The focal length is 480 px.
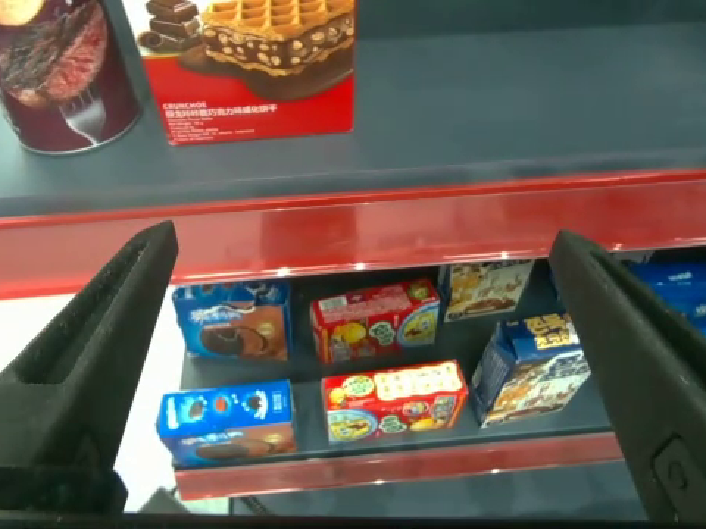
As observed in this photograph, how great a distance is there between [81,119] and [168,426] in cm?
27.1

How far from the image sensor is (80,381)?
76 millimetres

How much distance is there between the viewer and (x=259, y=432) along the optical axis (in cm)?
39.5

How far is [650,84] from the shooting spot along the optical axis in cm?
26.2

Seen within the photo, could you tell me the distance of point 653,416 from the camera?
0.089 meters

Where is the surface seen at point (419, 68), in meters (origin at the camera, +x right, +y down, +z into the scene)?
(0.035, -0.103, 0.257)

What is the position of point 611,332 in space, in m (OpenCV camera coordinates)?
(0.053, 0.014, 0.102)

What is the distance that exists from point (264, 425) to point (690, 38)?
0.389 metres

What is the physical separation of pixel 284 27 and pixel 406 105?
7.5cm

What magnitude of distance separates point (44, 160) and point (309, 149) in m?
0.115

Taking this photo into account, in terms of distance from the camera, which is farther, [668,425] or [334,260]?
[334,260]

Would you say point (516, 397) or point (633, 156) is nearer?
point (633, 156)

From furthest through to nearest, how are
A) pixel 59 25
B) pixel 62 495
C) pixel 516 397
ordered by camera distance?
1. pixel 516 397
2. pixel 59 25
3. pixel 62 495

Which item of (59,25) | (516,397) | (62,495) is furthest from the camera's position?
(516,397)

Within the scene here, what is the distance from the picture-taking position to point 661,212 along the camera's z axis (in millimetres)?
229

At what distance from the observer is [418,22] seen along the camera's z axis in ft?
0.958

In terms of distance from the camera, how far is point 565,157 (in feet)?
0.719

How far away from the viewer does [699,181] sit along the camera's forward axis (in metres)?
0.222

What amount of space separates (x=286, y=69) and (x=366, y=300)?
30.1 centimetres

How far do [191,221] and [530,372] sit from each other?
1.008ft

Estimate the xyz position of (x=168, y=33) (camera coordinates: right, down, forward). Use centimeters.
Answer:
(-7.0, -8.8, 17.9)

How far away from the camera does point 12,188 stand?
19.0cm

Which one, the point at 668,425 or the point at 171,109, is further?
the point at 171,109
